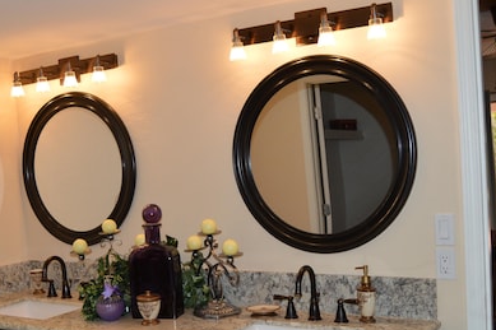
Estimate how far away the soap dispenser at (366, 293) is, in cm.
252.3
